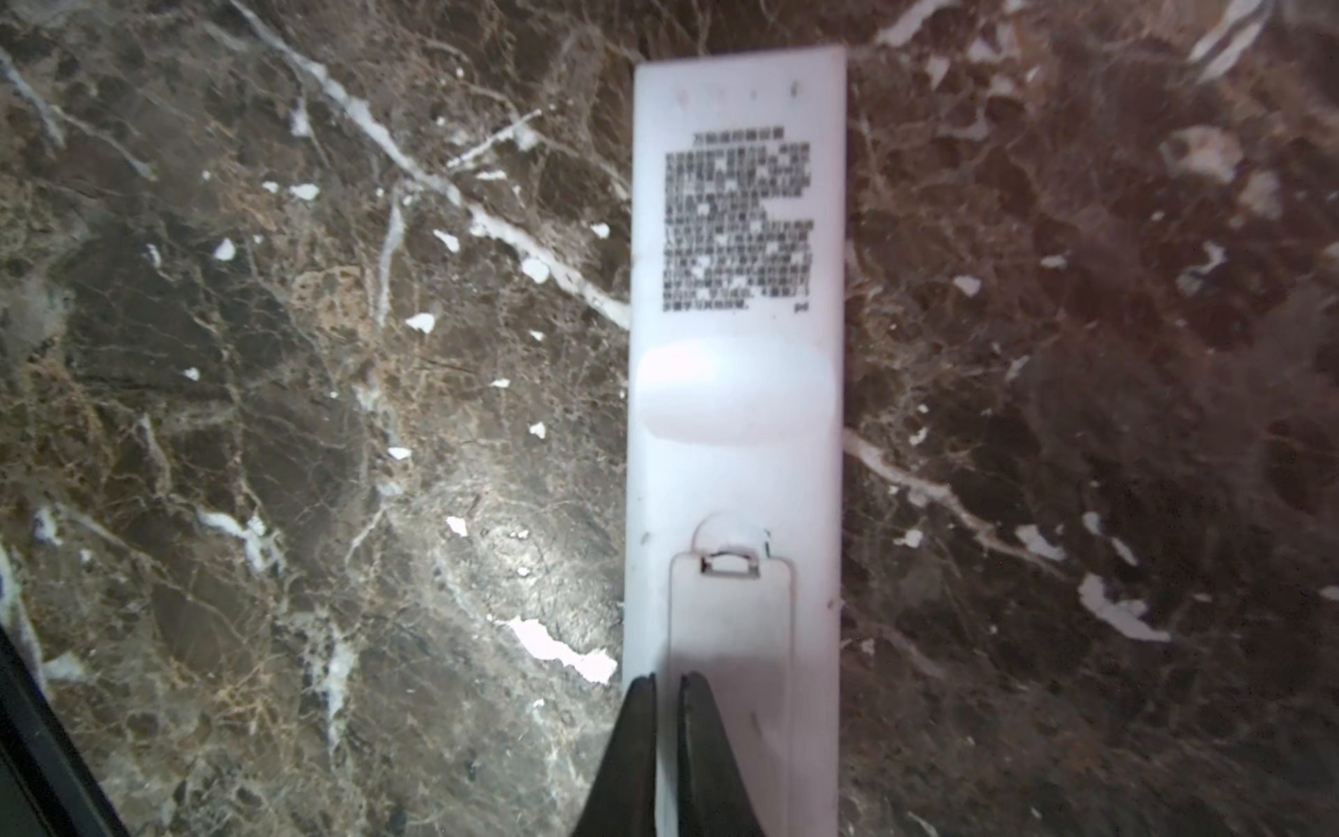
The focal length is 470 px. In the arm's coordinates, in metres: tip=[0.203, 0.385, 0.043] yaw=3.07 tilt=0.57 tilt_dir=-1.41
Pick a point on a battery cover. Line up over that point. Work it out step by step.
Battery cover: pixel (740, 623)
Where the gripper would land: (675, 652)
Gap right in the image: about 0.016 m
Gap up in the image: about 0.013 m
Image right, in the arm's axes = (cos(yaw), sin(yaw)) = (cos(3.07), sin(3.07)) = (-0.997, 0.072)
Image up, in the arm's axes = (-sin(yaw), cos(yaw)) = (-0.072, -0.997)
Move = gap right * image right + gap up * image up = 0.016 * (-0.997, 0.072) + 0.013 * (-0.072, -0.997) = (-0.017, -0.012) m
New position = tip + move = (0.203, 0.385) + (-0.017, -0.012) = (0.186, 0.373) m
Length of the move = sqrt((-0.017)^2 + (-0.012)^2) = 0.021 m
Lined up before the move (within 0.02 m)? 0.021 >= 0.02, so no
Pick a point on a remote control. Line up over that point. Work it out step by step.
Remote control: pixel (736, 405)
Where the gripper would land: (675, 652)
Gap right in the image: about 0.016 m
Gap up in the image: about 0.056 m
Image right, in the arm's axes = (cos(yaw), sin(yaw)) = (cos(3.07), sin(3.07)) = (-0.997, 0.072)
Image up, in the arm's axes = (-sin(yaw), cos(yaw)) = (-0.072, -0.997)
Move = gap right * image right + gap up * image up = 0.016 * (-0.997, 0.072) + 0.056 * (-0.072, -0.997) = (-0.020, -0.055) m
New position = tip + move = (0.203, 0.385) + (-0.020, -0.055) = (0.183, 0.330) m
Length of the move = sqrt((-0.020)^2 + (-0.055)^2) = 0.059 m
Lined up before the move (within 0.02 m)? 0.059 >= 0.02, so no
